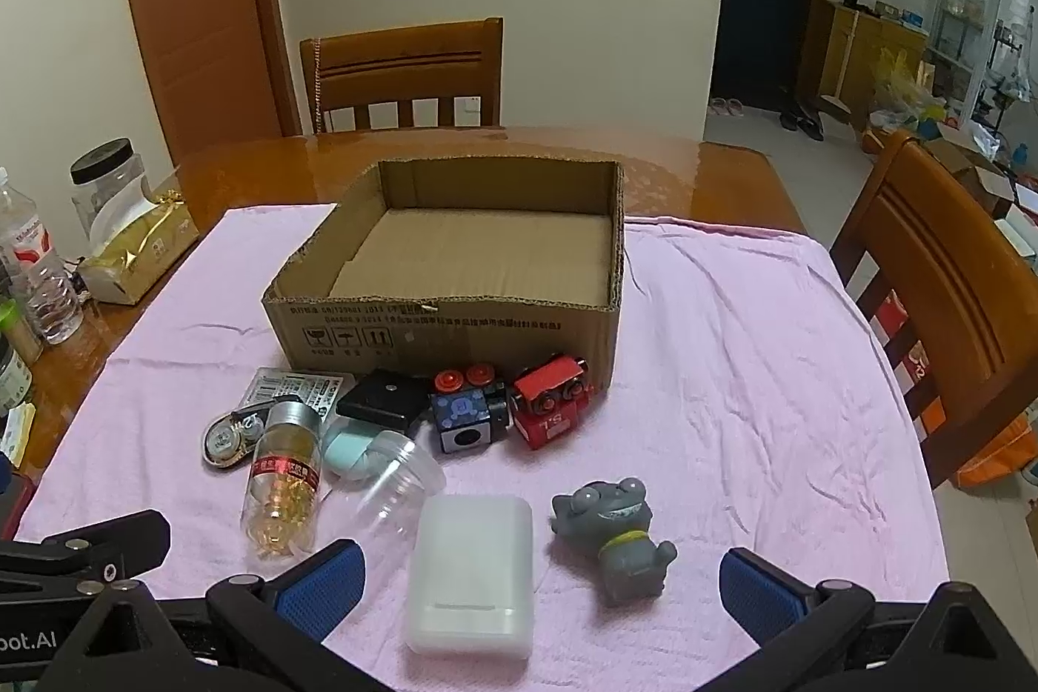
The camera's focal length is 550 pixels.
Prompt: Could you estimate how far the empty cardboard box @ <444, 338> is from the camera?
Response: 14.3 inches

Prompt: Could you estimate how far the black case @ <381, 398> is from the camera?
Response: 13.9 inches

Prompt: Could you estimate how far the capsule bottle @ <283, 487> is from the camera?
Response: 11.9 inches

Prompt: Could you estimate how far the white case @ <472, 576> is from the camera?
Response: 10.4 inches

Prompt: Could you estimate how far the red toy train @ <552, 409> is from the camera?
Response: 13.6 inches

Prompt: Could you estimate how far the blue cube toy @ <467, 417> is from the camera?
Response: 13.7 inches

